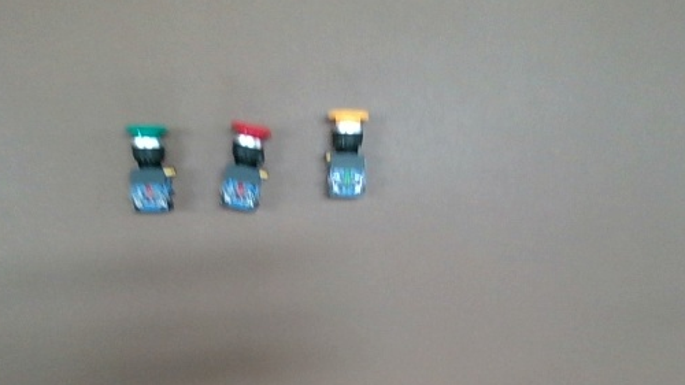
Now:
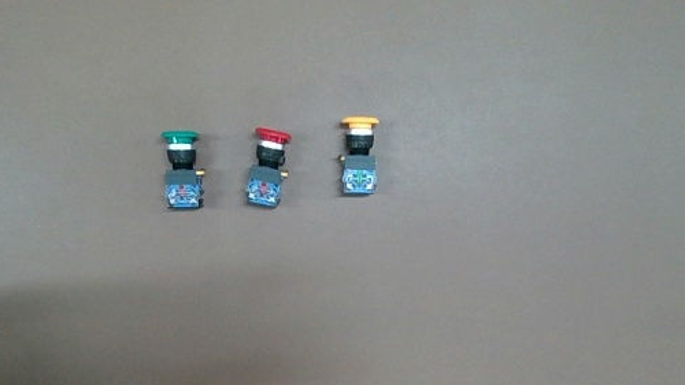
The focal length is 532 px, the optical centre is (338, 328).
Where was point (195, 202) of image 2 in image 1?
[164, 204]
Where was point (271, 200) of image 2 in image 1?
[249, 203]
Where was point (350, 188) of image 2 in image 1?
[336, 190]
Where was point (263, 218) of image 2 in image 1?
[241, 223]
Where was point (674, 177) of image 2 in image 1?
out of view
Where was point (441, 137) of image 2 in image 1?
[437, 135]
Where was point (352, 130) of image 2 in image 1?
[339, 125]
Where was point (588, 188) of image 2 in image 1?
[595, 192]
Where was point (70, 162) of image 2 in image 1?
[23, 158]
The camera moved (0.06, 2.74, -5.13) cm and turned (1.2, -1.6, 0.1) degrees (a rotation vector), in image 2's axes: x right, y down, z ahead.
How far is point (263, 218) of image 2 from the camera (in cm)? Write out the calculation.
In image 1: (241, 223)
Lens distortion: small
Corrected for the turn = (241, 223) rotated by (-1.2, 1.6, -0.1) degrees = (256, 235)
Disparity in y = 235 - 218 = 17 px
Pixels from centre = 235 - 328 = -93 px
Depth = (focal length * move down - pixels from centre * move ahead) / disparity = (532 * 2.74 - (-93) * (-5.13)) / 17 = (1457.68 - 477.09) / 17 = 980.59 / 17 = 57.7 cm
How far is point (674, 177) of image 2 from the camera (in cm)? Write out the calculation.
In image 1: out of view, so can't triangulate
Estimated depth: about 59.4 cm
